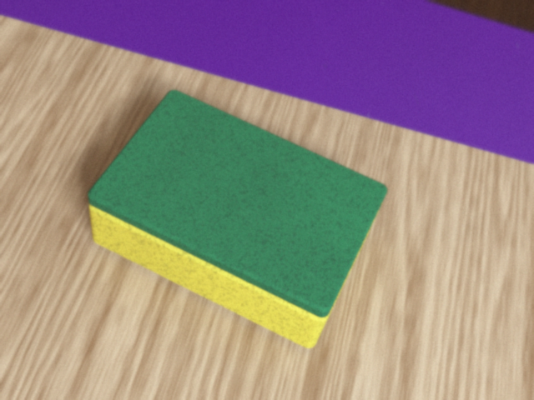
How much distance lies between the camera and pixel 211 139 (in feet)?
0.897

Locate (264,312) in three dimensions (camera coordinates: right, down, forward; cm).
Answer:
(-0.1, 3.9, 25.8)

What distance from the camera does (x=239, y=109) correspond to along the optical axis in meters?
0.326

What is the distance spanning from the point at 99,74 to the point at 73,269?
97 mm

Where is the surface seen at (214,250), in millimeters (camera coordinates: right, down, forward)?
(-17, 17, 247)

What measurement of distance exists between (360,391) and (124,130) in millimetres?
142

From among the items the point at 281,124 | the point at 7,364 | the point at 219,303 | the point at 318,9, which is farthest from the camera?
the point at 318,9

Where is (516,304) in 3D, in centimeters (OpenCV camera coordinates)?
(9.6, 4.0, 28.7)

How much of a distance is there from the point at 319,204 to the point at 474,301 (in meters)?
0.075

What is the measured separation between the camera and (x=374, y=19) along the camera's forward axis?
1.225ft

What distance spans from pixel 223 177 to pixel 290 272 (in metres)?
0.044

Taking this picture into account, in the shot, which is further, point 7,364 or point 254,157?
point 254,157

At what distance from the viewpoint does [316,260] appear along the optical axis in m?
0.250

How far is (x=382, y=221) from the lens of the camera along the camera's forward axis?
0.302m

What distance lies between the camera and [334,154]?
318 millimetres

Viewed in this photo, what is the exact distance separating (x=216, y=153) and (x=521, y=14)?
53.32 inches

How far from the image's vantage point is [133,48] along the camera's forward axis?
0.340m

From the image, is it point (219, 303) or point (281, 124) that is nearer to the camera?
point (219, 303)

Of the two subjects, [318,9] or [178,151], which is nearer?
[178,151]

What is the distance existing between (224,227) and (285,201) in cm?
2.4

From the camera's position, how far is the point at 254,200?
261 millimetres

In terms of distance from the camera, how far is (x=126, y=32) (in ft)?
1.133

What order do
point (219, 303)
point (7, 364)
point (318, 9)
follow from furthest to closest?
point (318, 9) > point (219, 303) > point (7, 364)
